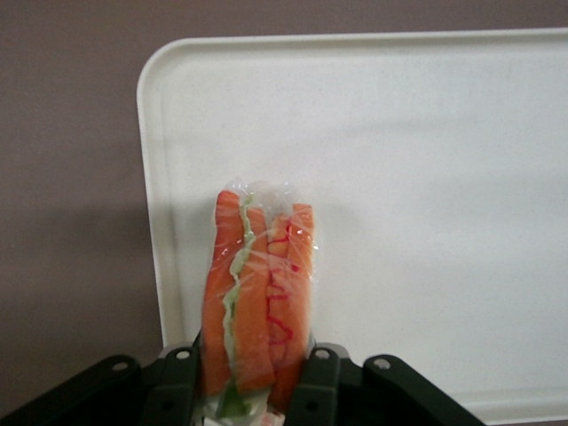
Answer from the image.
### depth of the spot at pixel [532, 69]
About 22.2 cm

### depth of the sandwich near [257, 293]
About 11.6 cm

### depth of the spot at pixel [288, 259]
About 12.6 cm

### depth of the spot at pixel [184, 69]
About 20.9 cm

